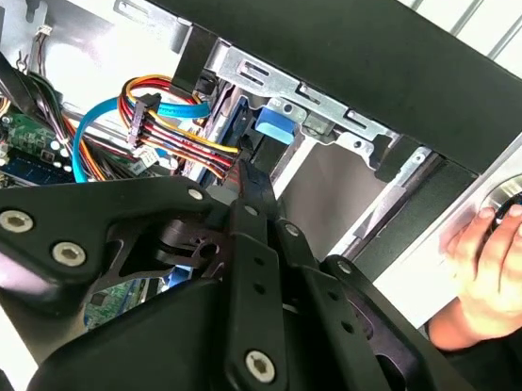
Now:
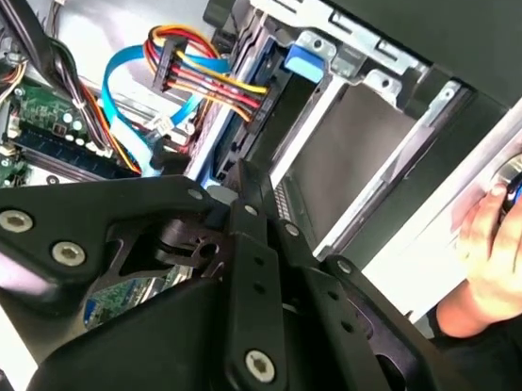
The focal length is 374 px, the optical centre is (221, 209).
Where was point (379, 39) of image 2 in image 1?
[347, 108]
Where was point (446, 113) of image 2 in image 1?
[417, 176]
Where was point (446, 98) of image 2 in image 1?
[417, 162]
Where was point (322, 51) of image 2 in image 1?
[293, 114]
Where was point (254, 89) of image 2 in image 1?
[226, 149]
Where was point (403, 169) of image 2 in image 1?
[376, 226]
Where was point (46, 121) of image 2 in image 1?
[34, 147]
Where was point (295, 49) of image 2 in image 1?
[266, 111]
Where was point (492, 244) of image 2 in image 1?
[477, 265]
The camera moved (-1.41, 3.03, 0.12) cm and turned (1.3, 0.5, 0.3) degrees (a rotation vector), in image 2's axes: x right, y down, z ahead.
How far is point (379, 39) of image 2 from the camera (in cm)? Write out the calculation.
In image 1: (347, 108)
Lens distortion: small
Without the rotation = (347, 108) rotated by (-1.3, -0.5, -0.3) degrees = (342, 117)
Disparity in y = 117 - 39 = 78 px
Pixels from centre = 117 - 209 = -92 px
Depth = (focal length * move down - pixels from centre * move ahead) / disparity = (374 * 3.03 - (-92) * 0.12) / 78 = (1133.22 - (-11.04)) / 78 = 1144.26 / 78 = 14.7 cm
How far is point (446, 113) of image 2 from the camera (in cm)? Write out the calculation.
In image 1: (417, 176)
Lens distortion: small
Without the rotation = (417, 176) rotated by (-1.3, -0.5, -0.3) degrees = (412, 184)
Disparity in y = 184 - 113 = 71 px
Pixels from centre = 184 - 209 = -25 px
Depth = (focal length * move down - pixels from centre * move ahead) / disparity = (374 * 3.03 - (-25) * 0.12) / 71 = (1133.22 - (-3)) / 71 = 1136.22 / 71 = 16.0 cm
